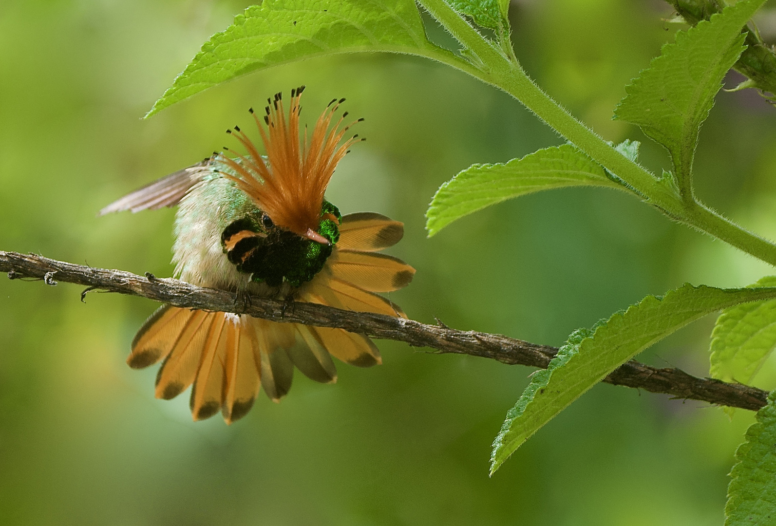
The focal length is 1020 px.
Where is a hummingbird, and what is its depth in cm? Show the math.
Position in the image: (265, 261)
Opposite edges: (209, 417), (332, 100)
Span in pixels = sqrt((332 - 209)^2 + (417 - 100)^2) = 340 px
Physical span ≈ 5.2 cm
Depth = focal length * physical span / span in pixels = 1020 * 5.2 / 340 = 15.6 cm
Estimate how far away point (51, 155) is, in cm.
21.8
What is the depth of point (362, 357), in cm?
15.5
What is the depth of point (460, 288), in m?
0.210
